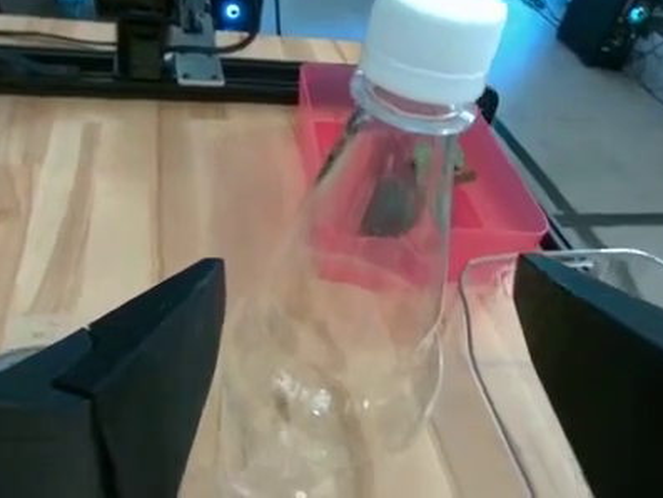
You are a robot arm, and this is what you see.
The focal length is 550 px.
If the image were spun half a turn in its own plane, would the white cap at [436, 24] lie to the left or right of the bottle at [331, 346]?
Left
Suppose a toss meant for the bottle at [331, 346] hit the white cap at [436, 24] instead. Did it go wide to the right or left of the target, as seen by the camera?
Right
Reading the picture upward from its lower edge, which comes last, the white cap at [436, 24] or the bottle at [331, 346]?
The white cap
